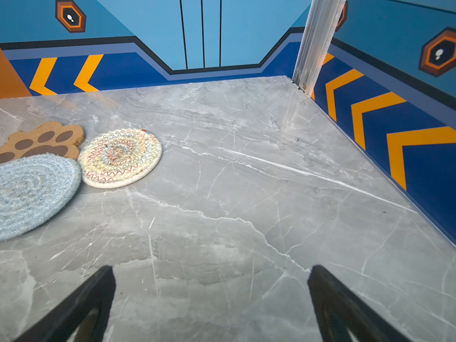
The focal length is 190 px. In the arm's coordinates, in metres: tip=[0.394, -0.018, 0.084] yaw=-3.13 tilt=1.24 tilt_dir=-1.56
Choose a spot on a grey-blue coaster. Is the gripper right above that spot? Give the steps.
Grey-blue coaster: at (8, 201)
Where the gripper would land: (213, 308)
Offset right in the picture ~ -0.207 m
Offset up in the picture ~ 0.084 m
Picture right, in the arm's axes = (cos(yaw), sin(yaw)) = (cos(-3.13), sin(-3.13)) = (-1.000, -0.012)
Picture up, in the arm's axes = (-sin(yaw), cos(yaw)) = (0.012, -1.000)
Move = offset right * picture right + offset up * picture up = -0.207 * (-1.000, -0.012) + 0.084 * (0.012, -1.000) = (0.208, -0.082) m
Target = tip + move = (0.394, -0.018) + (0.208, -0.082) = (0.602, -0.100) m
Length of the move = sqrt(0.208**2 + (-0.082)**2) = 0.224 m
Lined up (within 0.02 m)? 0.224 >= 0.02, so no
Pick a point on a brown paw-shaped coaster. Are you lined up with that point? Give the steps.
Brown paw-shaped coaster: at (54, 138)
Where the gripper would land: (213, 308)
Offset right in the picture ~ -0.228 m
Offset up in the picture ~ 0.192 m
Picture right, in the arm's axes = (cos(yaw), sin(yaw)) = (cos(-3.13), sin(-3.13)) = (-1.000, -0.012)
Picture up, in the arm's axes = (-sin(yaw), cos(yaw)) = (0.012, -1.000)
Move = offset right * picture right + offset up * picture up = -0.228 * (-1.000, -0.012) + 0.192 * (0.012, -1.000) = (0.230, -0.189) m
Target = tip + move = (0.394, -0.018) + (0.230, -0.189) = (0.624, -0.207) m
Length of the move = sqrt(0.230**2 + (-0.189)**2) = 0.298 m
Lined up (within 0.02 m)? 0.298 >= 0.02, so no
